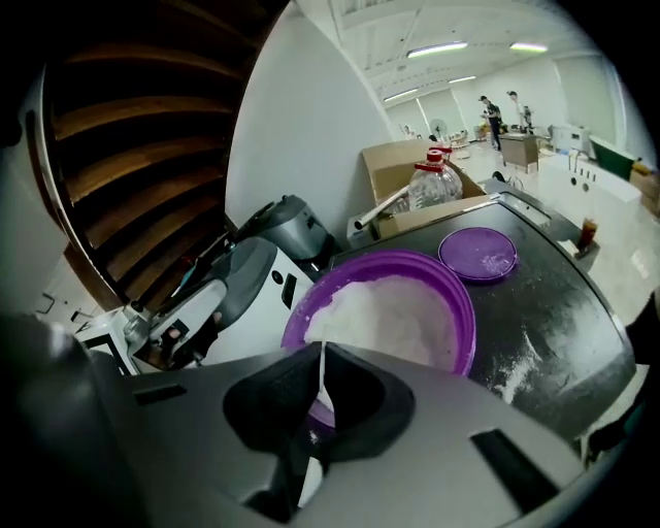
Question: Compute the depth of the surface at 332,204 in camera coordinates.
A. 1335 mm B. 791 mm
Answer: A

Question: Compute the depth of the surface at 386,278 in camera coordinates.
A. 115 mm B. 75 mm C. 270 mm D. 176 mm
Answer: D

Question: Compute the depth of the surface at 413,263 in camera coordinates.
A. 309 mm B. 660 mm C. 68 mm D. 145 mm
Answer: D

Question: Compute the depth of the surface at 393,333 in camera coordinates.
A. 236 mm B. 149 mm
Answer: B

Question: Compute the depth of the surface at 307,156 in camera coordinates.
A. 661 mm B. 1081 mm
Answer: B

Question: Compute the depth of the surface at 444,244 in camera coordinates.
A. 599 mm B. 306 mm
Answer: B

